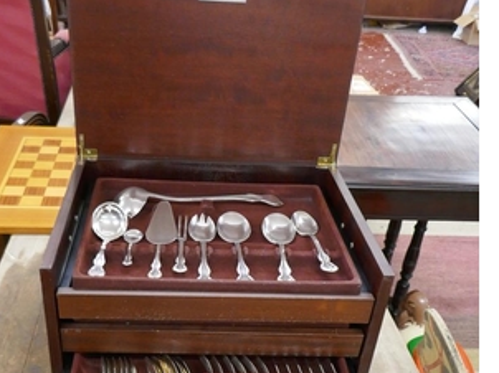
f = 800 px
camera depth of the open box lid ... 1152 mm
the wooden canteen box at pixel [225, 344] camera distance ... 1053 mm
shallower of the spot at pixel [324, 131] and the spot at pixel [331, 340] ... the spot at pixel [331, 340]
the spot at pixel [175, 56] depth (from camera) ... 1166 mm
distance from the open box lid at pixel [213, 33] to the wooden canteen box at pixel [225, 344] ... 448 mm
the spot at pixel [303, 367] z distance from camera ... 1113 mm
